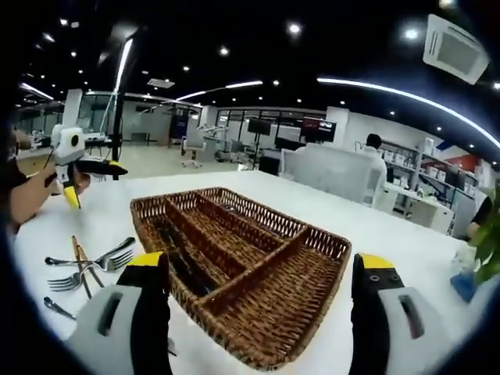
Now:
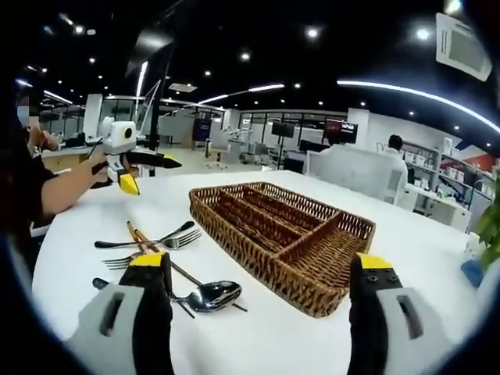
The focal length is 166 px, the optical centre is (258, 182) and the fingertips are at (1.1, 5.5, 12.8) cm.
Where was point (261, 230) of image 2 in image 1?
[205, 251]
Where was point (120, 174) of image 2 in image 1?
[65, 187]
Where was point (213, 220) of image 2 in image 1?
[145, 241]
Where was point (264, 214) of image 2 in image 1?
[207, 233]
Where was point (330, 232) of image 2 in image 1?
[294, 252]
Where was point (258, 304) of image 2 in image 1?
[190, 347]
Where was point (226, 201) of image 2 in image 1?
[172, 213]
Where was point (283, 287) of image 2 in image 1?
[217, 334]
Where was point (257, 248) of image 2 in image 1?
[181, 287]
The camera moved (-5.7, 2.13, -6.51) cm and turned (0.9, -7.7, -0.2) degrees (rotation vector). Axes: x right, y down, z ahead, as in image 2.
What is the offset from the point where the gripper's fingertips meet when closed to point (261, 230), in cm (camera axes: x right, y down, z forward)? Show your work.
In image 1: (205, 251)
Lens distortion: too large to triangulate
Estimated depth ≈ 30.4 cm
Right of the camera ≈ 0.5 cm
Down from the camera ≈ 9.0 cm
From the fingertips = (right, down, depth) - fingertips = (0.5, 9.0, 30.4) - (1.1, 5.5, 12.8) = (-0.6, 3.5, 17.6) cm
Is that point where the fingertips would close? no
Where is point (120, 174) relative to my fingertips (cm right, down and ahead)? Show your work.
In image 1: (65, 187)
Lens distortion: too large to triangulate
Estimated depth ≈ 20.6 cm
Right of the camera ≈ -23.2 cm
Down from the camera ≈ -1.3 cm
From the fingertips = (right, down, depth) - fingertips = (-23.2, -1.3, 20.6) - (1.1, 5.5, 12.8) = (-24.3, -6.8, 7.8) cm
Is that point where the fingertips would close? no
